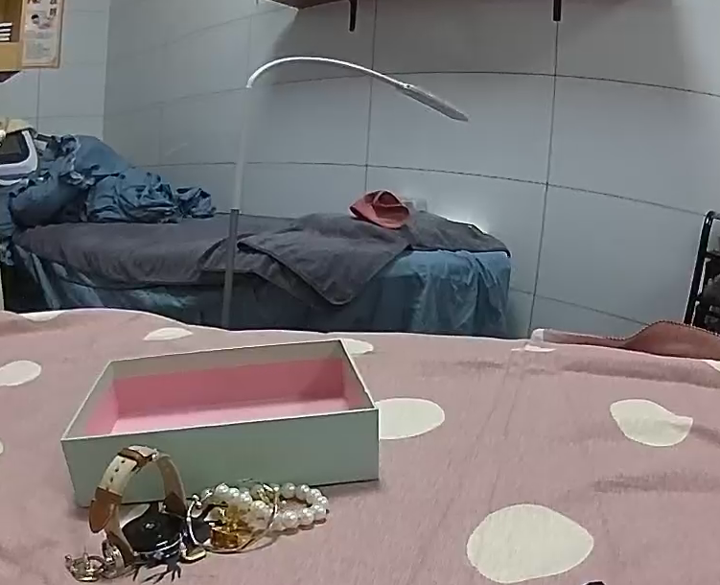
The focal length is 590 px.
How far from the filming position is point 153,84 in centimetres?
253.7

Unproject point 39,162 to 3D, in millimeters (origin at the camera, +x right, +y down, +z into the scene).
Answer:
(-1342, -624, 2230)

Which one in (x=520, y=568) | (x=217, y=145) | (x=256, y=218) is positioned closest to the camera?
(x=520, y=568)

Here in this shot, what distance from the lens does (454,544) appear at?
0.283 m

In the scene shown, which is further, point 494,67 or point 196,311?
point 494,67

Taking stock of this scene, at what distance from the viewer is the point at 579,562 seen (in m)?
0.257

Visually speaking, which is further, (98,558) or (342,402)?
(342,402)

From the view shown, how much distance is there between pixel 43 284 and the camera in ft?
5.663

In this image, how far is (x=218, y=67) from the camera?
2240mm

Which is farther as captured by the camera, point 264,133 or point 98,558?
point 264,133

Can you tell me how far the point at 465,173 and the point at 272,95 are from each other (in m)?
0.839

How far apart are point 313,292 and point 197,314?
322mm

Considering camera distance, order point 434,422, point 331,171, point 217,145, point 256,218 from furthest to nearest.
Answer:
point 217,145, point 256,218, point 331,171, point 434,422

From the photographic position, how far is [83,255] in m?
1.603

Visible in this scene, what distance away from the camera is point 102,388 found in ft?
1.381

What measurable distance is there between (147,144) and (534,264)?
1907mm

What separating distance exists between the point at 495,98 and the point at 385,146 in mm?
393

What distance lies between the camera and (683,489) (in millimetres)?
321

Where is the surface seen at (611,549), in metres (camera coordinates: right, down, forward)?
(0.134, 0.127, 0.265)

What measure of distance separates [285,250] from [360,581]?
89.0 cm

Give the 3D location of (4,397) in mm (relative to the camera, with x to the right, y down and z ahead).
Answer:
(-334, 84, 476)

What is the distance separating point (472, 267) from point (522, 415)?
827 millimetres

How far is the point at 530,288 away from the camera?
1.558m
